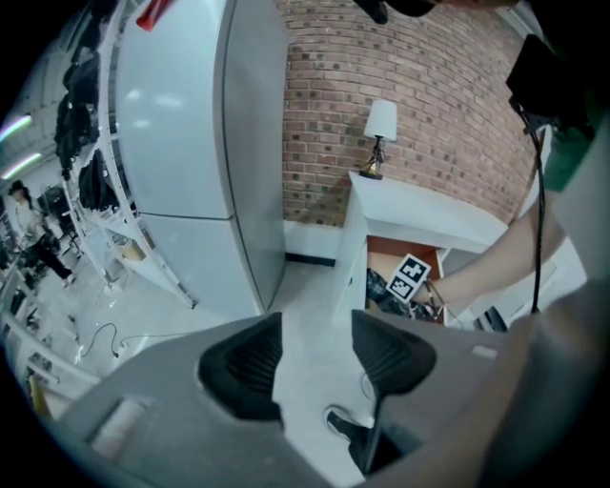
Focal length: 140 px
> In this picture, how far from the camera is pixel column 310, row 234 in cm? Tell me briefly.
Seen from the camera, pixel column 310, row 234 lies at a depth of 102.9 cm.
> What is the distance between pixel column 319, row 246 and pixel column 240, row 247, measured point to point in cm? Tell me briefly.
As the crow flies, pixel column 319, row 246 to pixel column 240, row 247 is 70.1 cm.
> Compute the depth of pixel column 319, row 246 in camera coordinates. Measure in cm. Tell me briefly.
From where the picture was taken, pixel column 319, row 246 is about 106.9 cm away.
